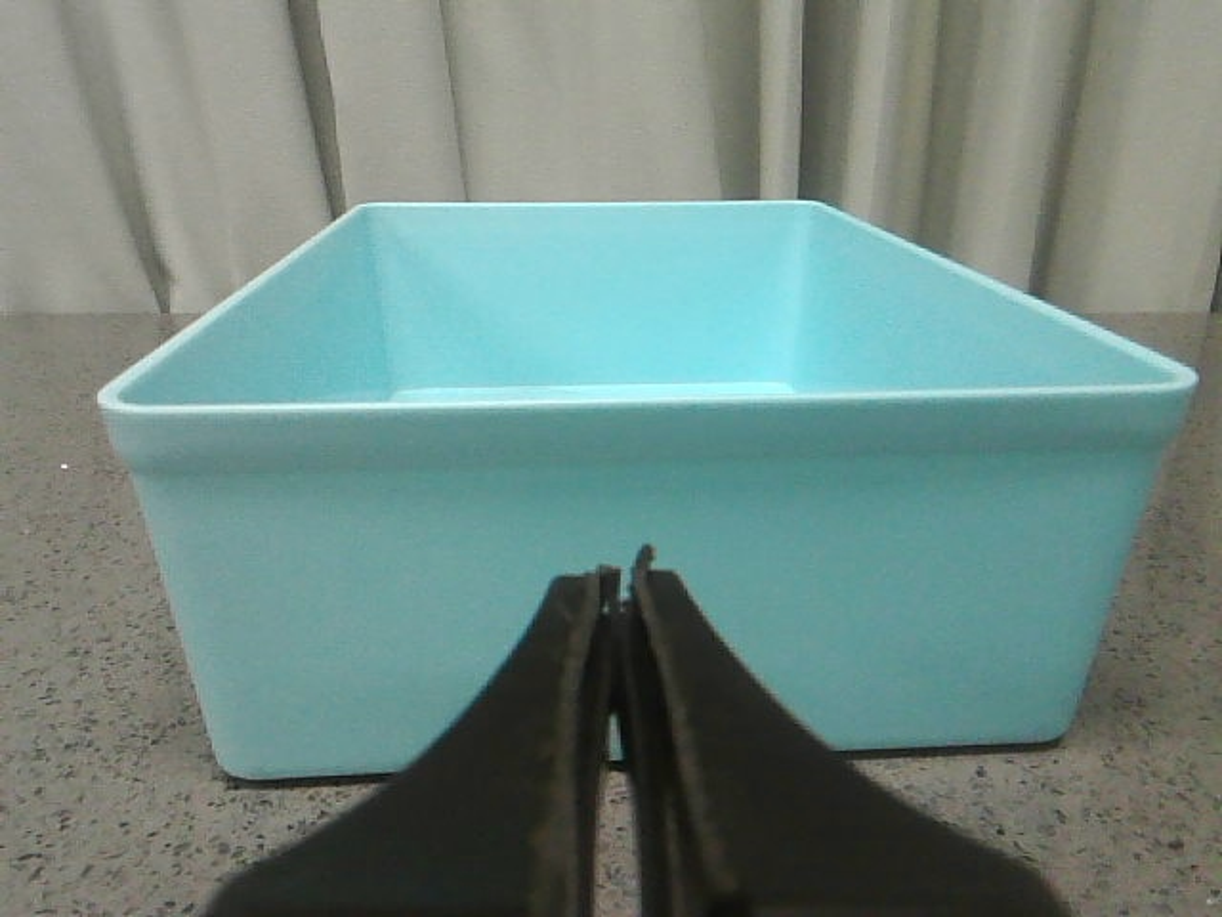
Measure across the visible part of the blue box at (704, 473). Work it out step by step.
Real span ≈ 21.9 cm
Edges: (141, 500), (1165, 452)
Span in pixels = √((1165 − 141)² + (500 − 452)²) = 1025 px
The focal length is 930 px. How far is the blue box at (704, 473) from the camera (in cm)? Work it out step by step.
Distance = focal length × real span / span in pixels = 930 × 21.9 / 1025 = 19.9 cm
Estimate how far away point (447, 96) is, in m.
0.630
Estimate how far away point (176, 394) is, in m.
0.228
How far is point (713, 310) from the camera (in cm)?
50.3
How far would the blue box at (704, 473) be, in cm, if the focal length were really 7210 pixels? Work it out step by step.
Distance = focal length × real span / span in pixels = 7210 × 21.9 / 1025 = 154.0 cm
